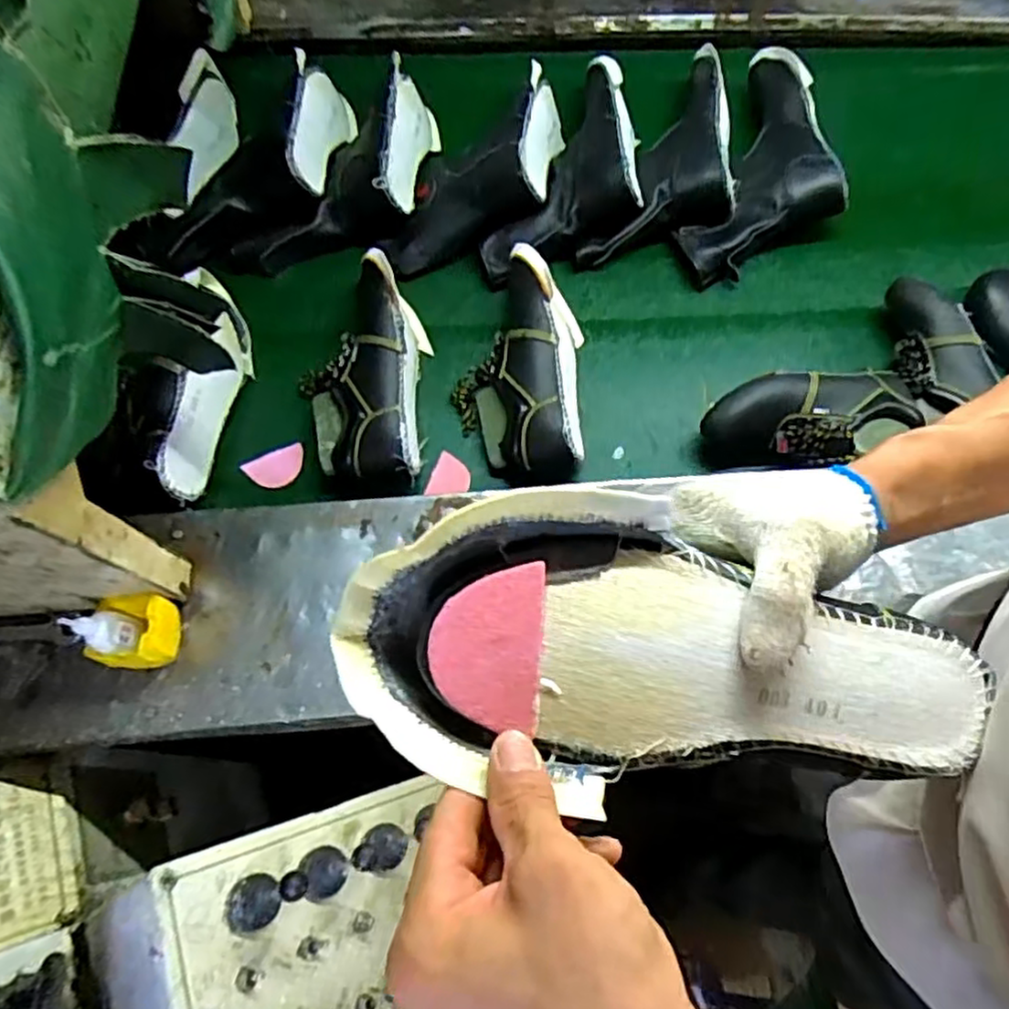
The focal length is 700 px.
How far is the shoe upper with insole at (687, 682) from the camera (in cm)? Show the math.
Opposite edges: (351, 707), (962, 645)
Physical size across the line of sight ≈ 26.7 cm
Apparent size = √((962 − 351)² + (707 − 645)²) = 614 px
Distance from the camera = focal length × physical size / apparent size = 700 × 26.7 / 614 = 30.4 cm
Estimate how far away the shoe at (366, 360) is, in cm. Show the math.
Opposite edges: (378, 248), (352, 493)
Physical size across the line of sight ≈ 29.6 cm
Apparent size = √((378 − 352)² + (493 − 248)²) = 246 px
Distance from the camera = focal length × physical size / apparent size = 700 × 29.6 / 246 = 84.2 cm
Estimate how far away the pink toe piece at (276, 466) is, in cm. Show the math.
Opposite edges: (243, 474), (303, 448)
Physical size across the line of sight ≈ 7.9 cm
Apparent size = √((303 − 243)² + (474 − 448)²) = 65 px
Distance from the camera = focal length × physical size / apparent size = 700 × 7.9 / 65 = 85.1 cm
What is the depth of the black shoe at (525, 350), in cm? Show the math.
Opposite edges: (519, 244), (517, 485)
Physical size across the line of sight ≈ 29.6 cm
Apparent size = √((519 − 517)² + (485 − 244)²) = 241 px
Distance from the camera = focal length × physical size / apparent size = 700 × 29.6 / 241 = 86.0 cm
